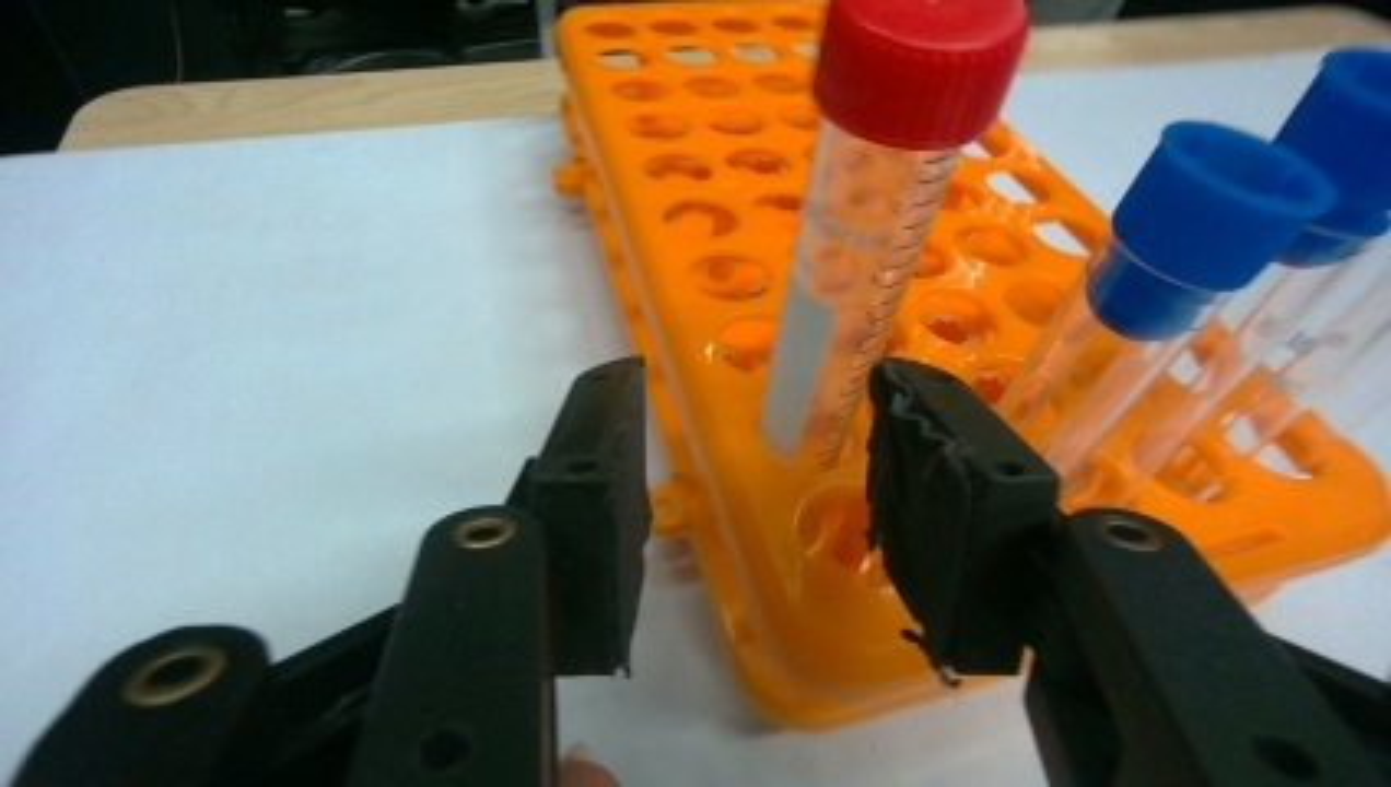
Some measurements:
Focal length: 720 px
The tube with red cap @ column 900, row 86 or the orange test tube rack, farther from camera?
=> orange test tube rack
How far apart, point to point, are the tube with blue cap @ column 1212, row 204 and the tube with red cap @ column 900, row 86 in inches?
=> 1.2
